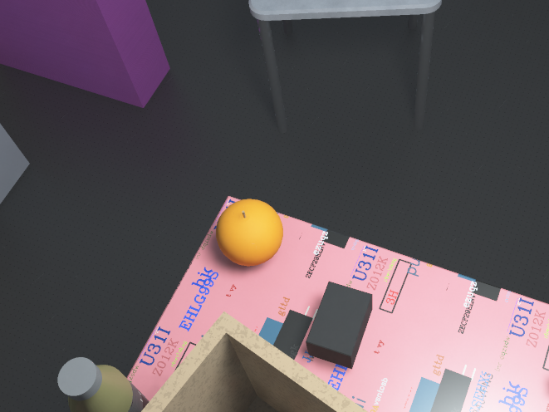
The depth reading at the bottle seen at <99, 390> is 0.55m.
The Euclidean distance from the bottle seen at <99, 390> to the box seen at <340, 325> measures 0.23m.
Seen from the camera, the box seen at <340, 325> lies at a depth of 0.66m.
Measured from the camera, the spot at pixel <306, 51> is 2.14m away.
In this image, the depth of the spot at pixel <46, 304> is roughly 1.81m.
